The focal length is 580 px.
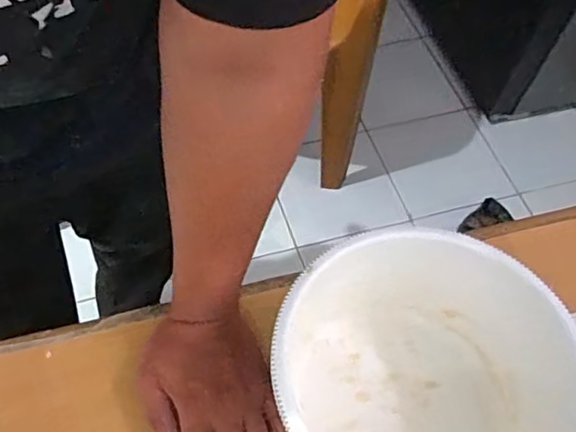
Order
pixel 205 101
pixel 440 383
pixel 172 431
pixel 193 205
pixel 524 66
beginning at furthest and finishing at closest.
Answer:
pixel 524 66 > pixel 440 383 > pixel 172 431 > pixel 193 205 > pixel 205 101

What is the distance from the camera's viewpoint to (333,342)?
0.503 metres

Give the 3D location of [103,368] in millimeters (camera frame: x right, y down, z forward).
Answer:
(-163, 134, 488)

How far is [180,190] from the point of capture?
38.9 centimetres

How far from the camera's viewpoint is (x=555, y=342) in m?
0.412

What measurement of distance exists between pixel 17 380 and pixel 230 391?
0.192 metres

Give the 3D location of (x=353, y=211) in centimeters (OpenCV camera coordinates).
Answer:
(16.3, -0.7, 150.7)

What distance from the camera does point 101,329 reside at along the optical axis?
1.635 ft

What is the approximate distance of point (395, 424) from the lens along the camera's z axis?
468 mm

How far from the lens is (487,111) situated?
175.8 cm

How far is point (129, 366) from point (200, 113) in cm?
25.6

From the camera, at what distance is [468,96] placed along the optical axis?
177.8 cm

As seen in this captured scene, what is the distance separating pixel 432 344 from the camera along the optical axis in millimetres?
508

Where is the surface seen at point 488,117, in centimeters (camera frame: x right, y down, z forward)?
(55.7, -27.0, 171.8)

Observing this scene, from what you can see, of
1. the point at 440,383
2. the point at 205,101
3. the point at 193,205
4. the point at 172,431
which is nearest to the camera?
the point at 205,101

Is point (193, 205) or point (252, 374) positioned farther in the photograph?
point (252, 374)

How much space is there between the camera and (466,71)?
1.822 m

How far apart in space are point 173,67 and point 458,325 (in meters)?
0.324

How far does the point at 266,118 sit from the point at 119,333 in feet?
0.868

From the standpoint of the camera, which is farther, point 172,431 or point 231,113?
point 172,431

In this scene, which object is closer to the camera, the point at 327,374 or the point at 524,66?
the point at 327,374

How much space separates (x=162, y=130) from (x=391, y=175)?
125.9 cm

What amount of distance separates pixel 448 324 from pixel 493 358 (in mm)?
45
